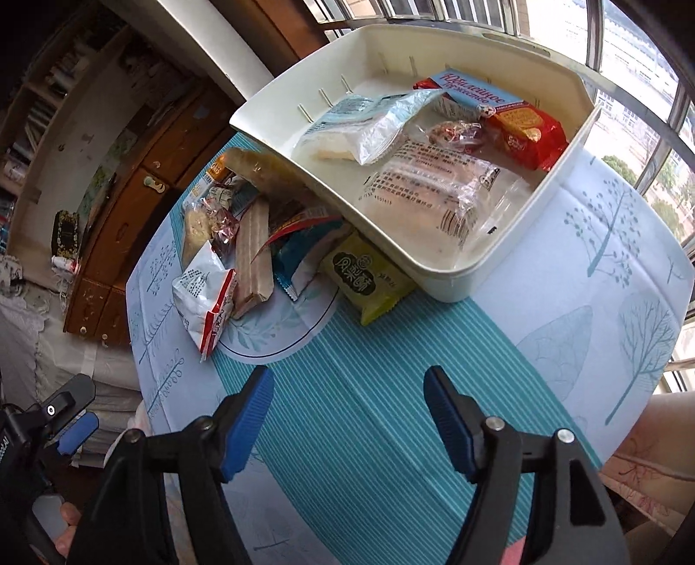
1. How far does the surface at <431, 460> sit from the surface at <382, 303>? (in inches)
4.8 inches.
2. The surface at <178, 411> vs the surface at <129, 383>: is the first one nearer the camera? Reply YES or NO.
YES.
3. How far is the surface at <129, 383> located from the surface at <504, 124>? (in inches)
64.1 inches.
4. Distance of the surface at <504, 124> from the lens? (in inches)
6.3 inches.
